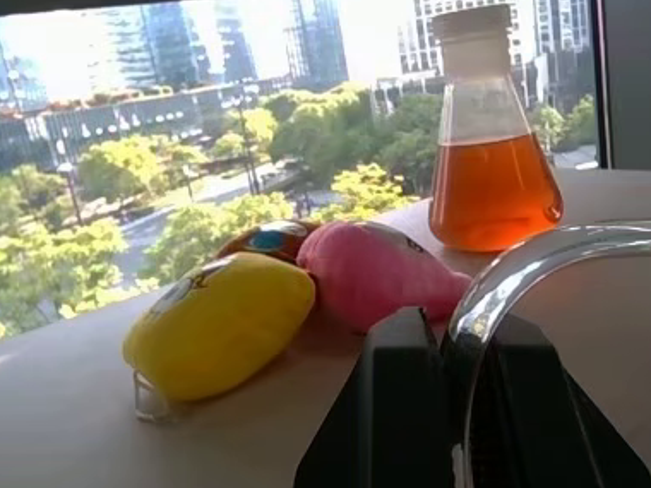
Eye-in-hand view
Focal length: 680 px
what's the real distance the spot at pixel (334, 300) to the spot at pixel (355, 375) 28.1cm
depth from camera for the spot at pixel (552, 483) 6.1cm
The spot at pixel (437, 415) or the spot at pixel (334, 300), which one's closer? The spot at pixel (437, 415)
Compute the depth of the spot at pixel (285, 281) in camera coordinates. 34.3cm
Give me the range from the camera to the spot at pixel (355, 375). 7.7cm
Note to self: check how much farther the spot at pixel (321, 285) is from the camera than the spot at pixel (509, 295). 27.8cm
How much distance lies between the spot at pixel (437, 415) and the spot at pixel (552, 483), point to point? 1.3cm
